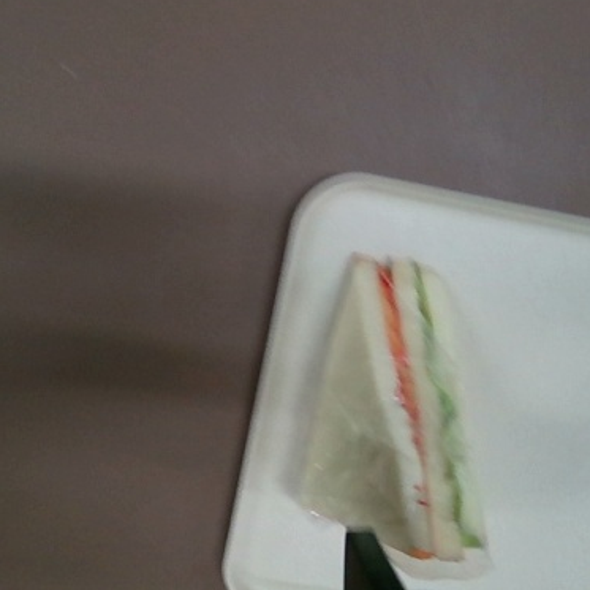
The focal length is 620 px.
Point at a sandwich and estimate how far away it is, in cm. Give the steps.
Position in the image: (388, 472)
Edge pixels: (391, 545), (412, 261)
Size in the image = √((412 - 391)² + (545 - 261)²) = 285 px
True size ≈ 14.4 cm
Depth = focal length × true size / size in the image = 620 × 14.4 / 285 = 31.3 cm
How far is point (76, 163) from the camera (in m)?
0.322
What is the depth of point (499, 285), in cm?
33.5
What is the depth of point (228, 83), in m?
0.315
